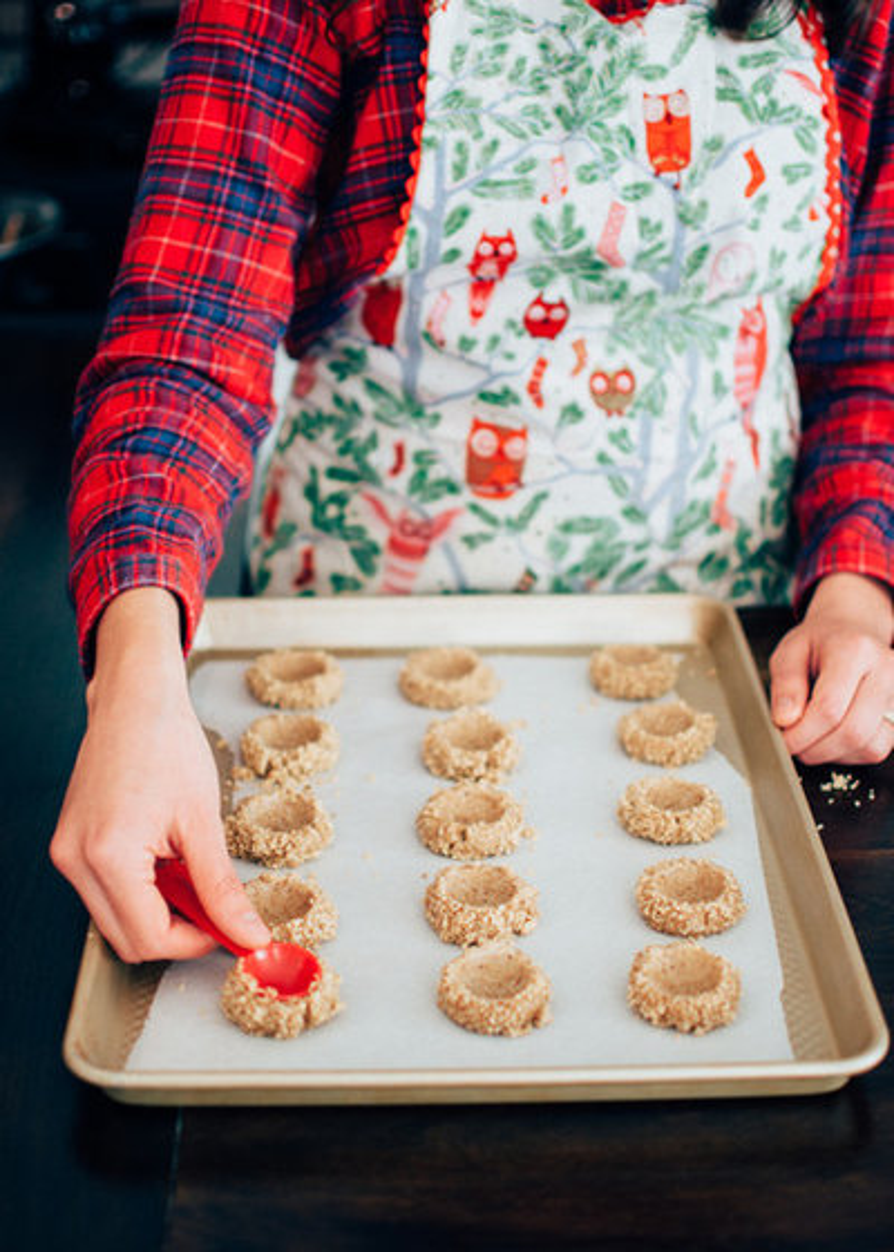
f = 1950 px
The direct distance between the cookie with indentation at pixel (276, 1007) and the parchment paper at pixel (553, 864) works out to 17.3 cm.
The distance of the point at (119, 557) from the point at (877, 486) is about 40.8 cm.
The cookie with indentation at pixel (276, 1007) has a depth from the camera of 78.4 cm.
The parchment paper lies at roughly 90.2 cm from the camera.
